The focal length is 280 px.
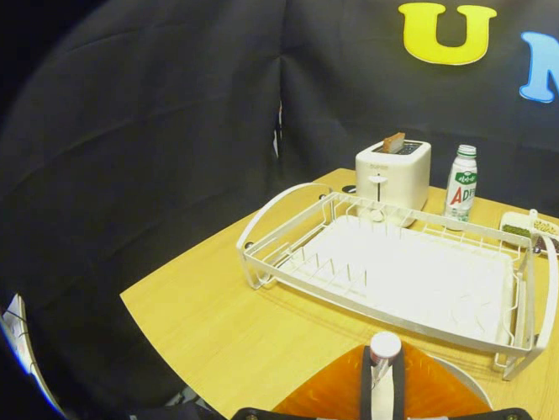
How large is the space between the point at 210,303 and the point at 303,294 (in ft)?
0.45

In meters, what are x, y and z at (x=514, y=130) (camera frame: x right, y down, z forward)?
(0.675, -0.318, 0.589)

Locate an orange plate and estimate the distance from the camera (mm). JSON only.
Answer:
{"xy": [334, 396], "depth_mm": 78}

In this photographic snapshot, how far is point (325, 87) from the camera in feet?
3.18

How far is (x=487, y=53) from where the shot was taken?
1.826 feet

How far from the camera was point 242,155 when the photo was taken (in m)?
1.05

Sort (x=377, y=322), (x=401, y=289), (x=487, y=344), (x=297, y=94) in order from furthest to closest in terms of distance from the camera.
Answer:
(x=297, y=94) > (x=401, y=289) > (x=377, y=322) > (x=487, y=344)

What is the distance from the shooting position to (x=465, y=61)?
619 millimetres

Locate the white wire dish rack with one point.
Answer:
(524, 322)

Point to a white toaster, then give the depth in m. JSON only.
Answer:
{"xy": [392, 172], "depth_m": 0.459}

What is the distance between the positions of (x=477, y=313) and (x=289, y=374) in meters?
0.25

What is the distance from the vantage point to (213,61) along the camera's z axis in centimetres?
83.4

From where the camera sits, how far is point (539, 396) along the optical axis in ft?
0.37

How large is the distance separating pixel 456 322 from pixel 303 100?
1022 millimetres

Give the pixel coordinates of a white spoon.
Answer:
(385, 345)

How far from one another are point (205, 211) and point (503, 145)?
105.0 cm

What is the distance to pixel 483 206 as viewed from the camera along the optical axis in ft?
1.82

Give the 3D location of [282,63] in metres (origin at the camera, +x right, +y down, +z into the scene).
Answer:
(-0.059, -0.703, 1.028)

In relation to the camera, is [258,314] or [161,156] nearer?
[258,314]

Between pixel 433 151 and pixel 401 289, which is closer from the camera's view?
pixel 401 289

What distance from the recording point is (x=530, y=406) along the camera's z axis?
0.11 metres

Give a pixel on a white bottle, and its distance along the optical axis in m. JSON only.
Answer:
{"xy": [461, 183], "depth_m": 0.425}
